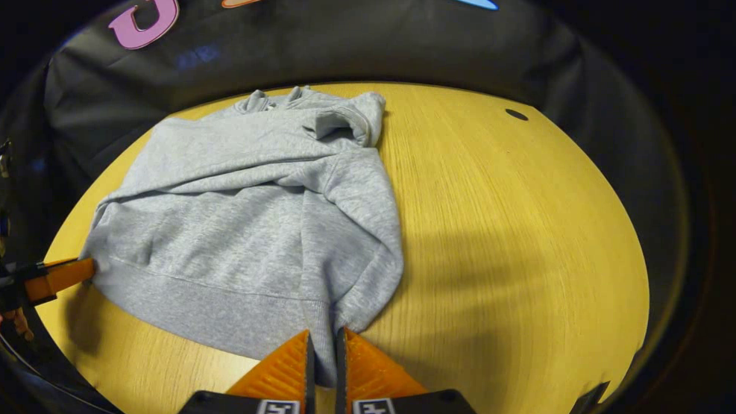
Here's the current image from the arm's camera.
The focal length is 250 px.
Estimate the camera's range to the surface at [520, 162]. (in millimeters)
277 millimeters

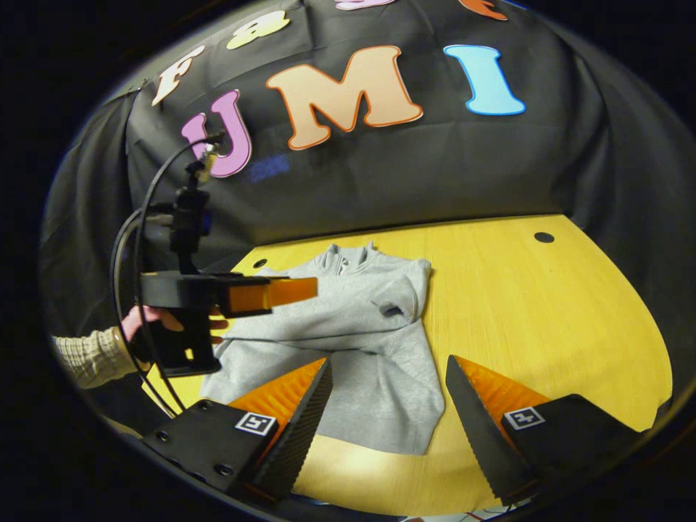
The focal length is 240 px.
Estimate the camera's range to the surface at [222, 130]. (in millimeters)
539 millimeters

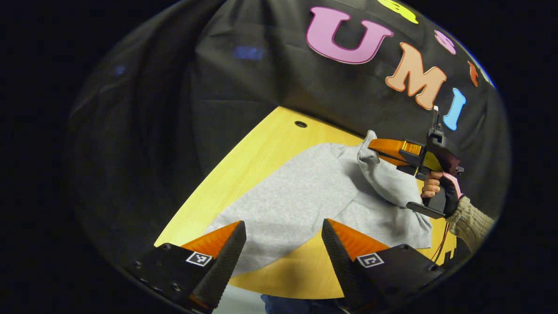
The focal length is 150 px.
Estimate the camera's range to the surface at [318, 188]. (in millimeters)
336 millimeters

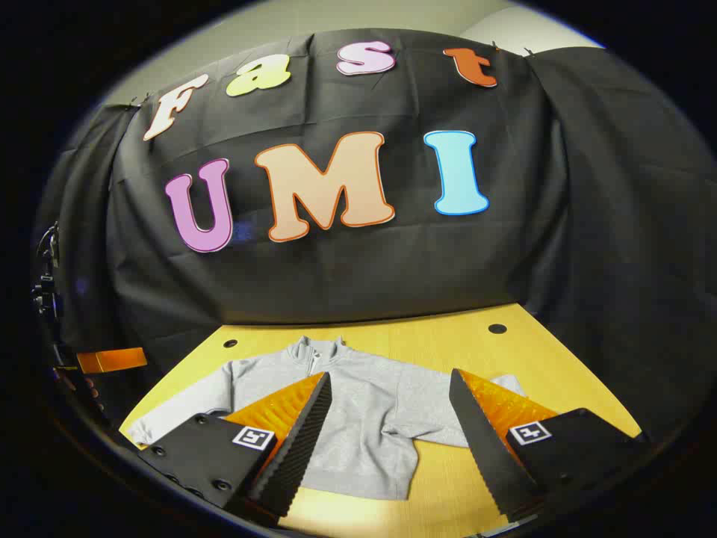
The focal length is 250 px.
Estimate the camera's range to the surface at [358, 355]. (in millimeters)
557 millimeters

